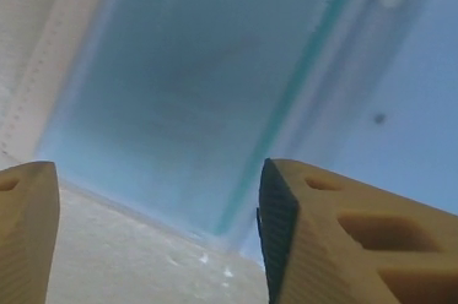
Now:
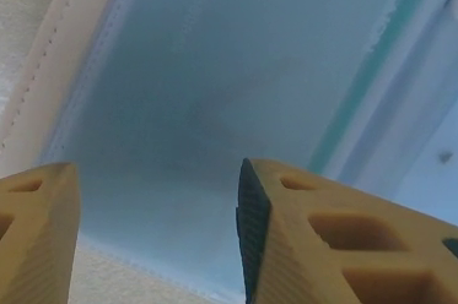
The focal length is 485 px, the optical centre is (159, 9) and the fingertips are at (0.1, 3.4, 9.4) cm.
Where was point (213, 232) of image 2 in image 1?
[189, 180]
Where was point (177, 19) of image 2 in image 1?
[158, 4]
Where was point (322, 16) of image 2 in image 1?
[272, 2]
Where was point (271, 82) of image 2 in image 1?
[233, 55]
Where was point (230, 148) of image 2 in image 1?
[202, 112]
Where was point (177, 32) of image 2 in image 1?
[158, 15]
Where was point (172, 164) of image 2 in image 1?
[155, 122]
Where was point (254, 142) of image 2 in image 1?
[223, 106]
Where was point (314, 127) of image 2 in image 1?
[270, 92]
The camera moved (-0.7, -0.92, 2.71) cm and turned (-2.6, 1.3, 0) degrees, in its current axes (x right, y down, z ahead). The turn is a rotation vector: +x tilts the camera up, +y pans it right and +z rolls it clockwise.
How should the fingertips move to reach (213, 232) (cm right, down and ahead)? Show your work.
Match in image 1: (189, 180)
Lens distortion: small
With the camera's turn undone = (189, 180) rotated by (2.6, -1.3, 0) degrees = (178, 155)
Disparity in y = 155 − 232 = -77 px
Pixels from centre = 155 − 9 = 146 px
Depth = (focal length × move down − pixels from centre × move ahead) / disparity = (485 × (-0.92) − 146 × 2.71) / (-77) = (-446.2 − 395.66) / (-77) = -841.86 / (-77) = 10.9 cm
Right of the camera = (x − centre x) × depth / focal length = (213 − 159) × 10.9 / 485 = 1.2 cm
Down from the camera = (y − centre y) × depth / focal length = (232 − 9) × 10.9 / 485 = 5.0 cm
Offset = (right, down, depth) − fingertips = (1.2, 5.0, 10.9) − (0.1, 3.4, 9.4) = (1.1, 1.6, 1.5) cm
Between the fingers? no
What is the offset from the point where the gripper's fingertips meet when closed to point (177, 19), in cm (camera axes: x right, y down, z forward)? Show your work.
Match in image 1: (158, 4)
Lens distortion: small
With the camera's turn undone = (158, 4) rotated by (2.6, -1.3, 0) degrees = (147, -18)
Disparity in y = -18 − 19 = -37 px
Pixels from centre = -18 − 9 = -27 px
Depth = (focal length × move down − pixels from centre × move ahead) / disparity = (485 × (-0.92) − (-27) × 2.71) / (-37) = (-446.2 − (-73.17)) / (-37) = -373.03 / (-37) = 10.1 cm
Right of the camera = (x − centre x) × depth / focal length = (177 − 159) × 10.1 / 485 = 0.4 cm
Down from the camera = (y − centre y) × depth / focal length = (19 − 9) × 10.1 / 485 = 0.2 cm
Offset = (right, down, depth) − fingertips = (0.4, 0.2, 10.1) − (0.1, 3.4, 9.4) = (0.3, -3.2, 0.7) cm
Between the fingers? no
